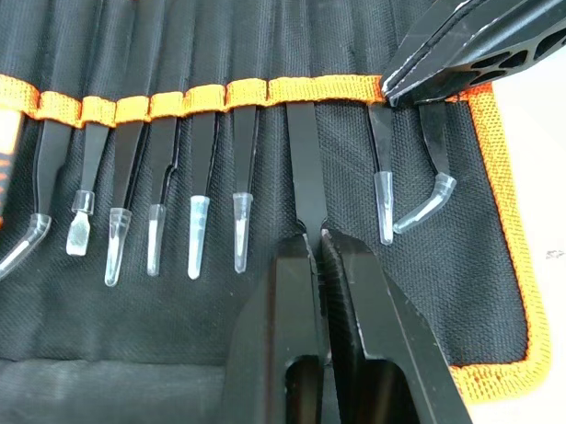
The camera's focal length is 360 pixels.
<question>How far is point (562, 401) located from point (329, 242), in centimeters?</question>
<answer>I get 6.9 cm.</answer>
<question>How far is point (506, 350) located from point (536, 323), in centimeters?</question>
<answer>I get 1.1 cm.</answer>
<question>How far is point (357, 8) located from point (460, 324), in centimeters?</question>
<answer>I get 11.6 cm.</answer>
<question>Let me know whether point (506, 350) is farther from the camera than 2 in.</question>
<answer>yes</answer>
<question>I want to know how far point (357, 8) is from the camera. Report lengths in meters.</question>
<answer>Depth: 0.135 m.</answer>
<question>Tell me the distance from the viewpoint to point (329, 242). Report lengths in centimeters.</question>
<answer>Estimated at 9.4 cm.</answer>
